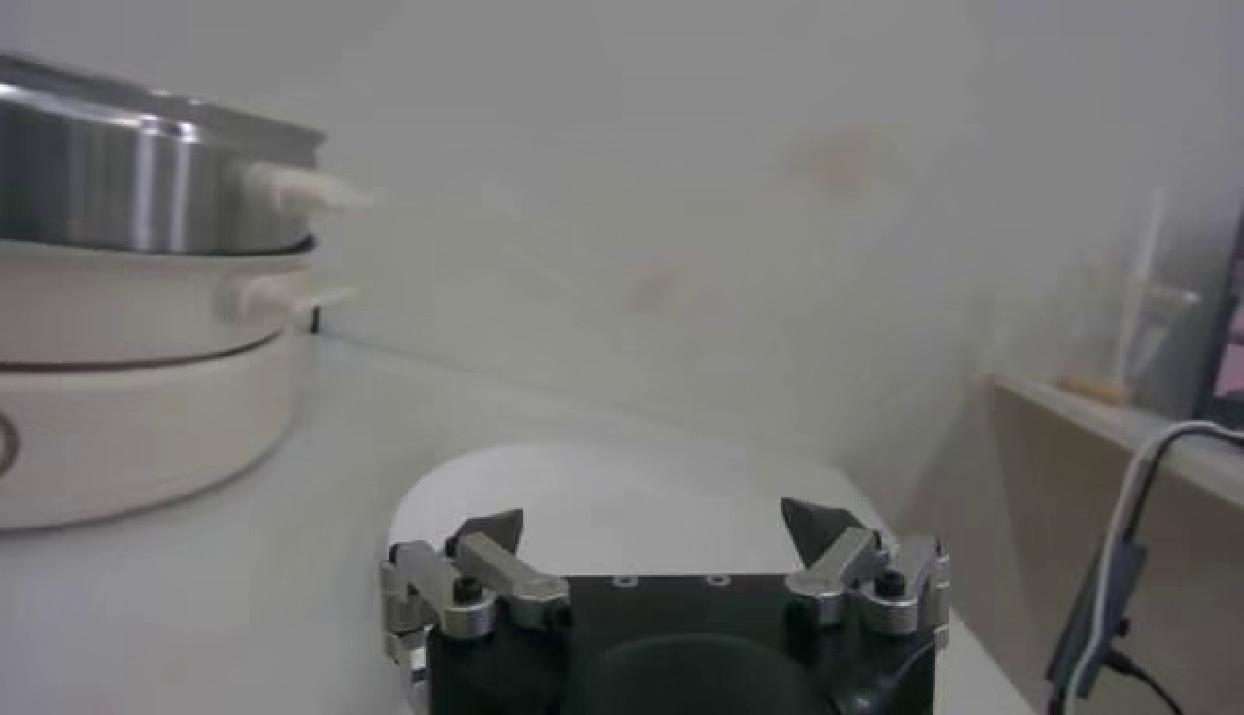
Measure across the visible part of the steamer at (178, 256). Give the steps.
Physical size ≈ 21.4 cm
Edge pixels: (178, 96), (178, 498)
Apparent size = 498 - 96 = 402 px
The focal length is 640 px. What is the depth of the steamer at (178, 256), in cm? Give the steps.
Depth = focal length * physical size / apparent size = 640 * 21.4 / 402 = 34.1 cm
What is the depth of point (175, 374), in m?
0.34
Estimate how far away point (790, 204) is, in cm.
68.7
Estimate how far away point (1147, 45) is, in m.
0.65
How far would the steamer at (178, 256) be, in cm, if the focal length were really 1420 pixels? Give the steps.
Depth = focal length * physical size / apparent size = 1420 * 21.4 / 402 = 75.6 cm
